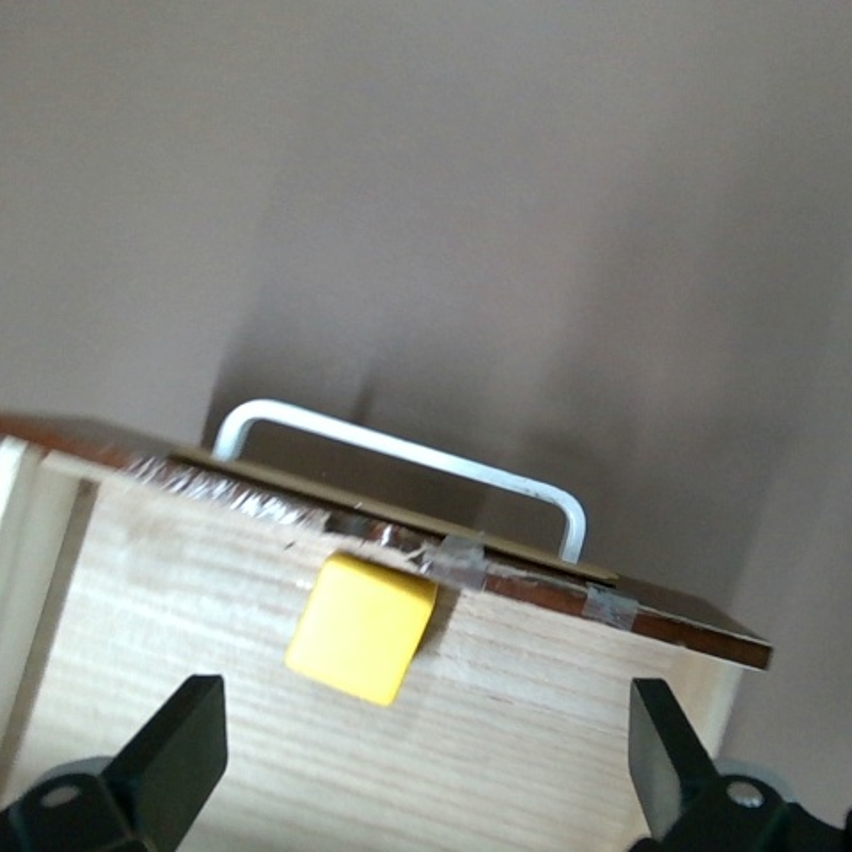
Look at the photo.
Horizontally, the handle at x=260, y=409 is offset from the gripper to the left.
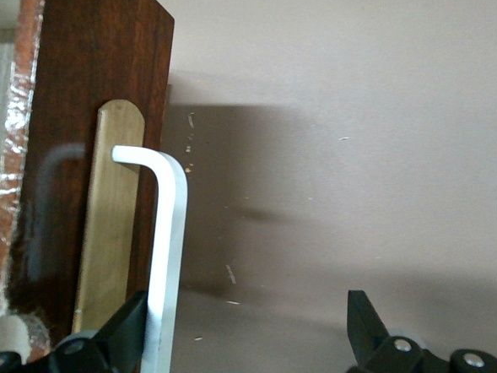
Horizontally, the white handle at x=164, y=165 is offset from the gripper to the left.
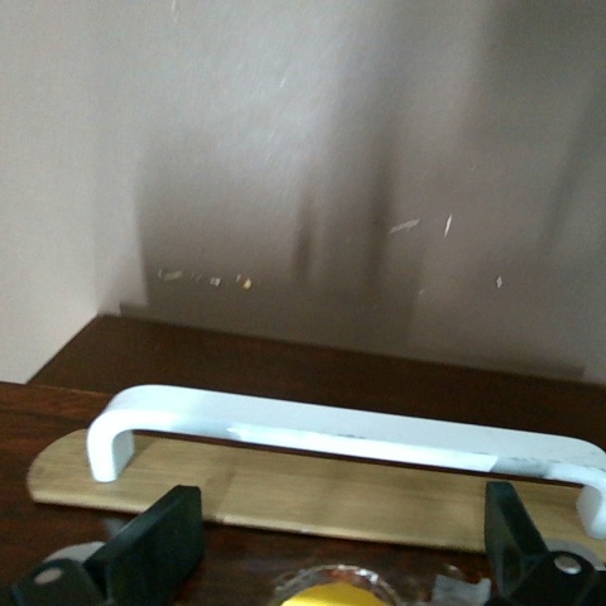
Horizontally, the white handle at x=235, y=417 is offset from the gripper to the left.
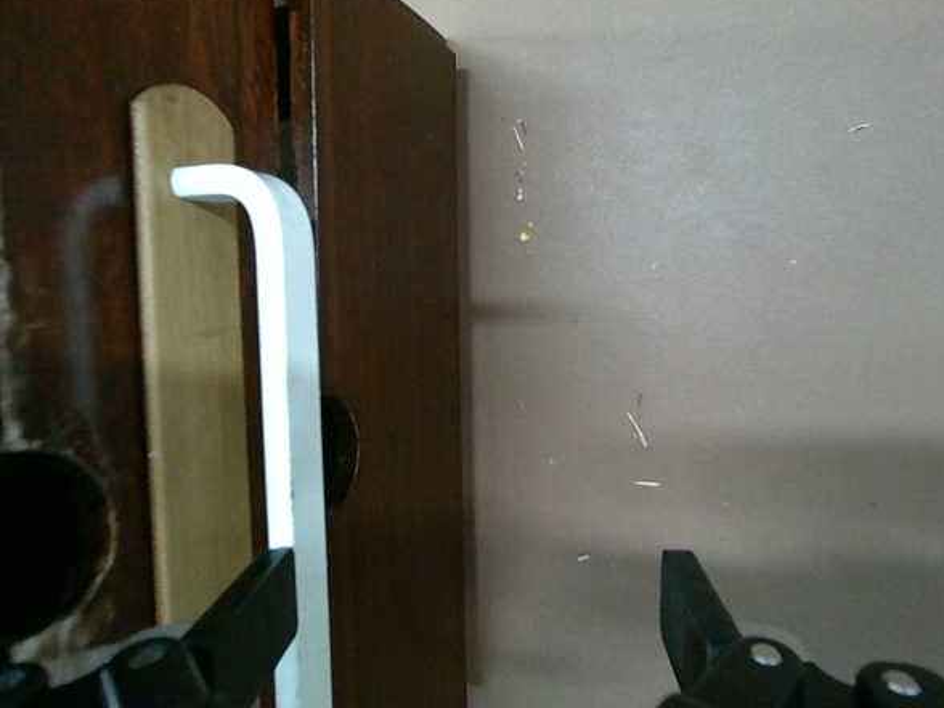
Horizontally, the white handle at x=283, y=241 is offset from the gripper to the left.
